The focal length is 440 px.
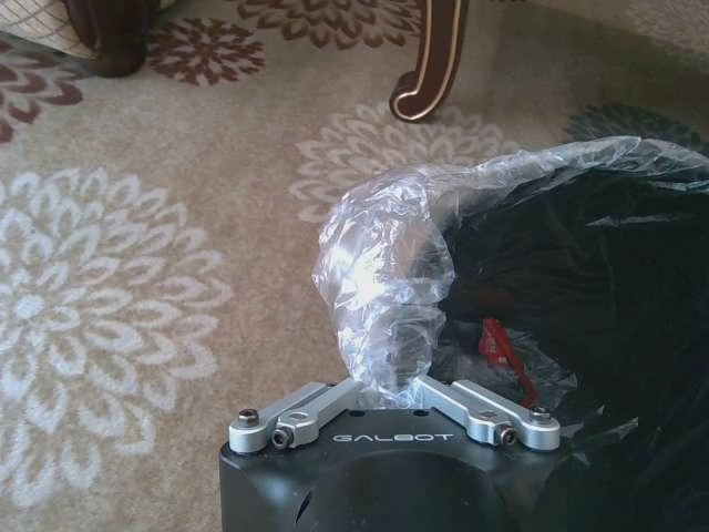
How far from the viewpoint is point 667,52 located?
3.564ft

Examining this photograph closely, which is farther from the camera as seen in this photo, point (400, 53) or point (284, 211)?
point (400, 53)

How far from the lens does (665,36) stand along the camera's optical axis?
113.4cm

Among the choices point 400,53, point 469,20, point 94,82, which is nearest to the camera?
point 94,82

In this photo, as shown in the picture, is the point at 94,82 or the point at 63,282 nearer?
the point at 63,282

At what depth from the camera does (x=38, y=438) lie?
0.434 meters

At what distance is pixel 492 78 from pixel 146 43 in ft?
2.231

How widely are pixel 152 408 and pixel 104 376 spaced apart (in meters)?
0.066

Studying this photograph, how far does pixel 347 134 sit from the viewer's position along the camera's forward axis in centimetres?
74.6

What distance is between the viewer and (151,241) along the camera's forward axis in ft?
1.891

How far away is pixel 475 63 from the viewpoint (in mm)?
926

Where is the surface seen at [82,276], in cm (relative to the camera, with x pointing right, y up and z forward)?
(-33.8, -0.6, 53.4)

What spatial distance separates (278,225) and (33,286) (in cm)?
30.6

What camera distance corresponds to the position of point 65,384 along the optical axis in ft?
1.525

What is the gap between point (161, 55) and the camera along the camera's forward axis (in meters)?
0.785

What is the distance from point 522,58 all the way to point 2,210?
3.300 feet

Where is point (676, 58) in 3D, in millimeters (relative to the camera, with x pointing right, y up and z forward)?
(797, 533, 1079)

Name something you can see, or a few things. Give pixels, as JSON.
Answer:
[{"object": "thin plastic liner", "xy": [382, 274]}]
